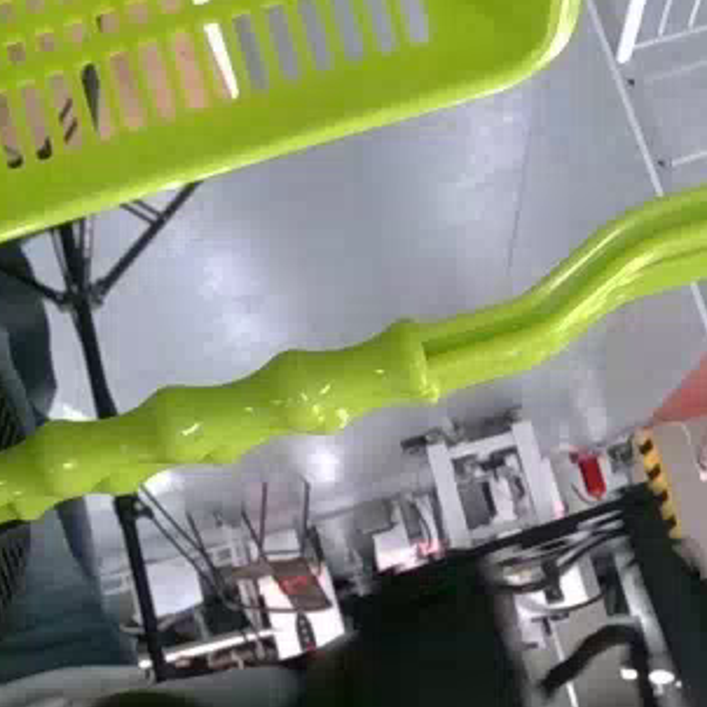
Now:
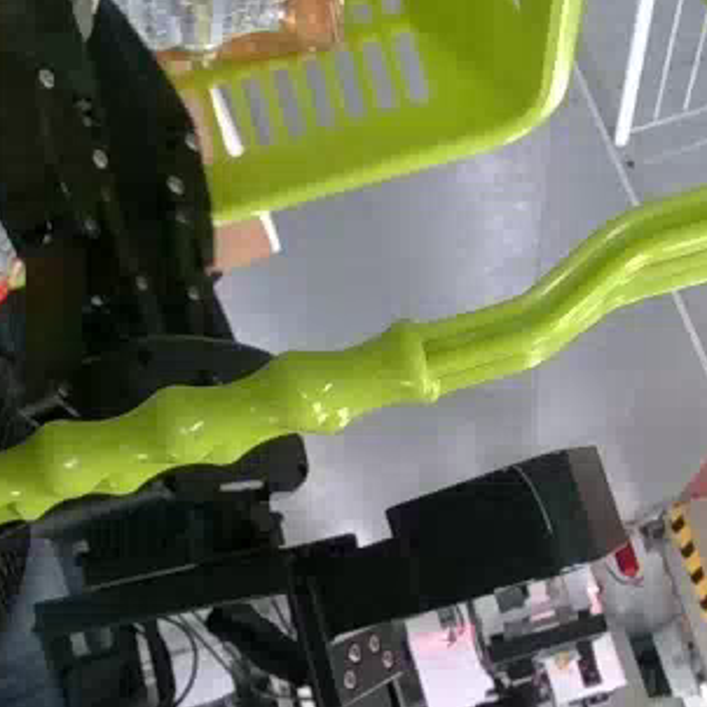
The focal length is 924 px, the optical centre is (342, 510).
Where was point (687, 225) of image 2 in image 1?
moved
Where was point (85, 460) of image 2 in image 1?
moved
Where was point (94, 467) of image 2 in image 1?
moved
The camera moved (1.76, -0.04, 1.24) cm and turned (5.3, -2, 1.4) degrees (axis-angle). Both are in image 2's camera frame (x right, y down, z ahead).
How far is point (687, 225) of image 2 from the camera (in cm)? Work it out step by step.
In image 1: it moved, so can't triangulate
Depth ≈ 17.7 cm
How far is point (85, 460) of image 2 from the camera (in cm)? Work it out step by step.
In image 1: it moved, so can't triangulate
Depth ≈ 16.0 cm
